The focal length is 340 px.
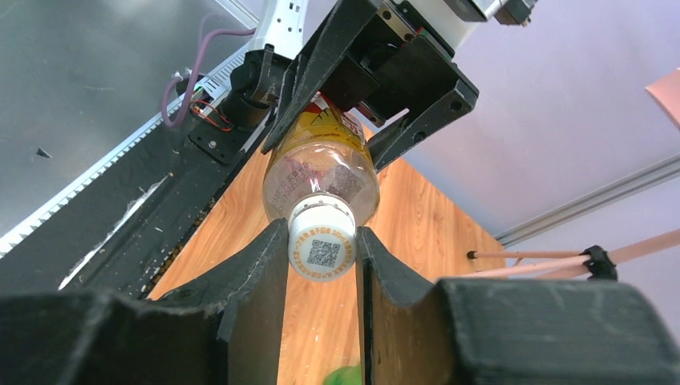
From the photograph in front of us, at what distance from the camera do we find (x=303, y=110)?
0.759 ft

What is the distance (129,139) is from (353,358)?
420mm

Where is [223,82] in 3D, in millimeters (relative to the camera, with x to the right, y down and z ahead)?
(-196, -187, 593)

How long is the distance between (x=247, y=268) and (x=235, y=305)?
23mm

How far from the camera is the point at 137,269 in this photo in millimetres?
371

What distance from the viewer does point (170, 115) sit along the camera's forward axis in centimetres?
49.4

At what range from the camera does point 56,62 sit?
428 mm

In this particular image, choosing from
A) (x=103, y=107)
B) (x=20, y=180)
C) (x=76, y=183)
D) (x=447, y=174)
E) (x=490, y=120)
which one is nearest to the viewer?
(x=20, y=180)

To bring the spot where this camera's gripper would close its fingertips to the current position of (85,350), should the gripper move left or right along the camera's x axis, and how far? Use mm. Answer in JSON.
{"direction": "left", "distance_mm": 20}

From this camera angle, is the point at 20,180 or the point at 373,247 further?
the point at 20,180

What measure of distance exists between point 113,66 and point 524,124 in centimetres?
79.0

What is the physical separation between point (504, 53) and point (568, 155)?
0.301m

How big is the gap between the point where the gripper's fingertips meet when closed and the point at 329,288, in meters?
0.393

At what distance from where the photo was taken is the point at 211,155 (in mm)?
500

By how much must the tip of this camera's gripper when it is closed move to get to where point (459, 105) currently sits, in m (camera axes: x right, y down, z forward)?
(0.088, -0.075, 0.080)

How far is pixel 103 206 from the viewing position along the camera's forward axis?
378mm

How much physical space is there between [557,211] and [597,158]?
0.170 m

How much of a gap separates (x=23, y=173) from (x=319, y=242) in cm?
37.9

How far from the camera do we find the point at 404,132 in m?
0.243

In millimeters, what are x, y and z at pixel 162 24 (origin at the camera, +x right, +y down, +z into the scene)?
(-292, -278, 572)

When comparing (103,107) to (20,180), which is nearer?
(20,180)

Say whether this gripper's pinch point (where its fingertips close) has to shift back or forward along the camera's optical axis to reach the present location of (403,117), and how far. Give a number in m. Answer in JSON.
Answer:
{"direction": "forward", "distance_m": 0.108}

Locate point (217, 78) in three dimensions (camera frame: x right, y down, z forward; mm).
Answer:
(-205, -193, 590)

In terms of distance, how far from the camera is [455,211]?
2.946 ft

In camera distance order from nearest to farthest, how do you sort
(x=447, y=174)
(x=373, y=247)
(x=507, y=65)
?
(x=373, y=247)
(x=507, y=65)
(x=447, y=174)

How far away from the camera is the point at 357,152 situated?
7.15 inches

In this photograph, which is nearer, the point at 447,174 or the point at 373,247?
the point at 373,247
